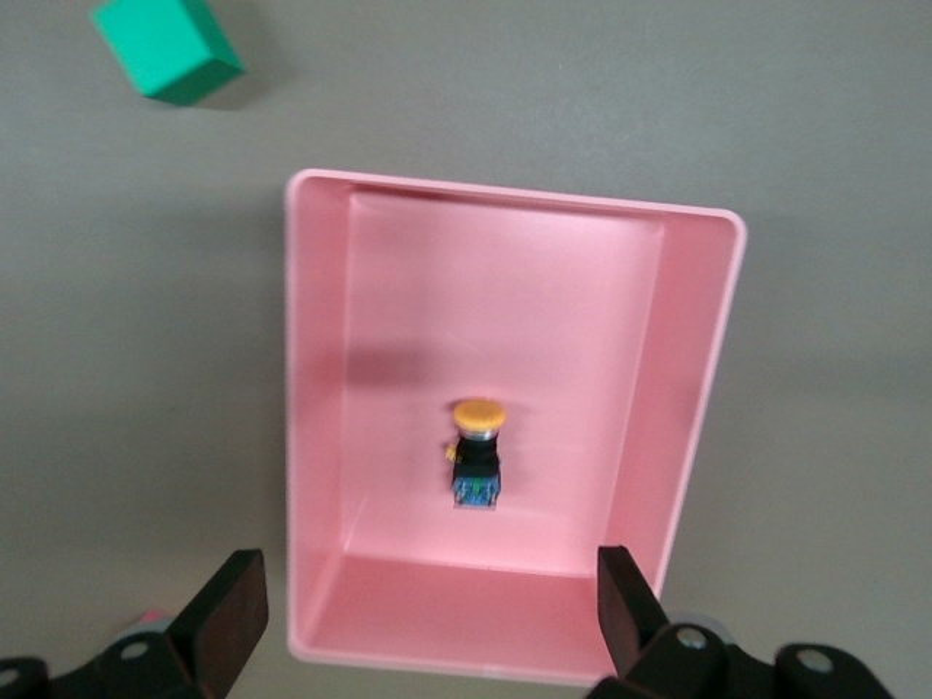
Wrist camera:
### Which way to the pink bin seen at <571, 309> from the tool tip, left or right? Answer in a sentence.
With the gripper as reference, the pink bin seen at <571, 309> sits to the right.

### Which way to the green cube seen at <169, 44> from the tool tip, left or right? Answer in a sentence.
With the gripper as reference, the green cube seen at <169, 44> sits to the left.

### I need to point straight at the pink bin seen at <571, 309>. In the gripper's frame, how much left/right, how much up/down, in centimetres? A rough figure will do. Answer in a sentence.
The in-plane displacement from the gripper axis to the pink bin seen at <571, 309> amounts to 9 centimetres to the right and 6 centimetres up.

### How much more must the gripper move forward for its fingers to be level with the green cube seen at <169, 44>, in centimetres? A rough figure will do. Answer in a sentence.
The approach-axis offset between the TCP and the green cube seen at <169, 44> is 18 centimetres.

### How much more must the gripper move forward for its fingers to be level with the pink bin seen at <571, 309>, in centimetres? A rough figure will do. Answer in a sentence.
Projected onto the approach axis, the distance from the fingertips to the pink bin seen at <571, 309> comes to 25 centimetres.

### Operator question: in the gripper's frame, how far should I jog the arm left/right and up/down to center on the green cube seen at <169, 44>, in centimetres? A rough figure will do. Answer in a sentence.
To center the green cube seen at <169, 44> on the tool axis, the gripper moves 16 centimetres to the left and 22 centimetres up.

